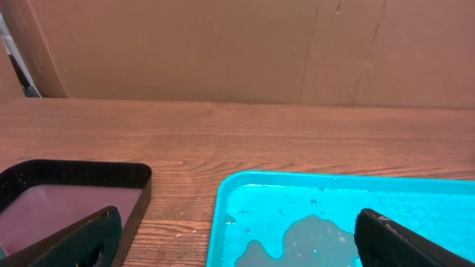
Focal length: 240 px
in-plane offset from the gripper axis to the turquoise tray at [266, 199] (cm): 4 right and 15 down
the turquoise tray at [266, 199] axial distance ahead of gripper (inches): 7
